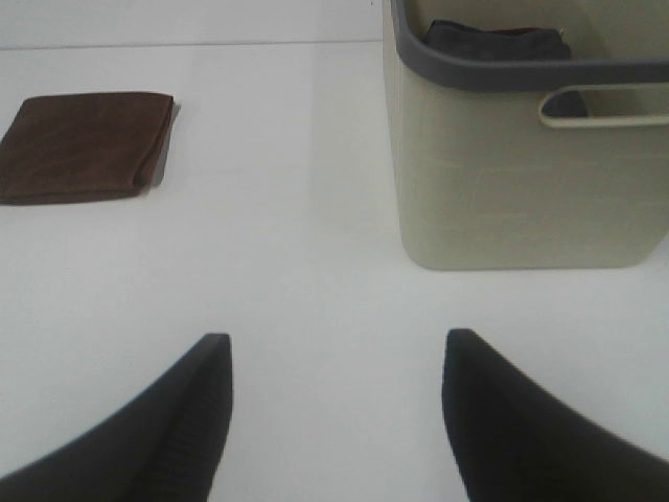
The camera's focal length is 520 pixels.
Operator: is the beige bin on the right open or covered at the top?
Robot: open at the top
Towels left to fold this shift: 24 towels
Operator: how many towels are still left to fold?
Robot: There are 24 towels left to fold.
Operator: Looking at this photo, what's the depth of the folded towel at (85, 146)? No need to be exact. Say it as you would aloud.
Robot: fifty-five centimetres
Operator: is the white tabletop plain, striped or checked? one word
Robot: plain
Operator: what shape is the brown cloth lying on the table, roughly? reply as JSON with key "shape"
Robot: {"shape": "rectangle"}
